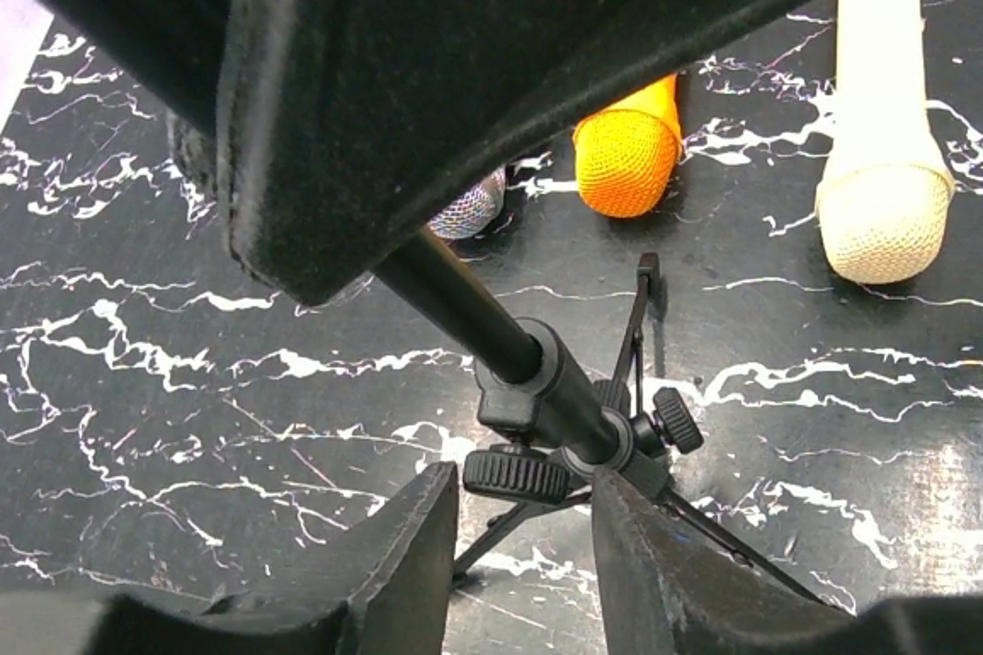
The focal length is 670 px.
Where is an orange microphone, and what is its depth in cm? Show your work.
Position in the image: (626, 153)
Endpoints: (573, 155), (683, 143)
Apparent size = sqrt((683 - 573)^2 + (155 - 143)^2) = 111 px
True size: about 5.0 cm
Depth = focal length * true size / apparent size = 670 * 5.0 / 111 = 30.2 cm
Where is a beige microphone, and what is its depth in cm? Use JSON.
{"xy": [885, 147], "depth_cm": 25.4}
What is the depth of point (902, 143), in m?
0.251
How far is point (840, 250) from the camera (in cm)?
26.2
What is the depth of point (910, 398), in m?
0.264
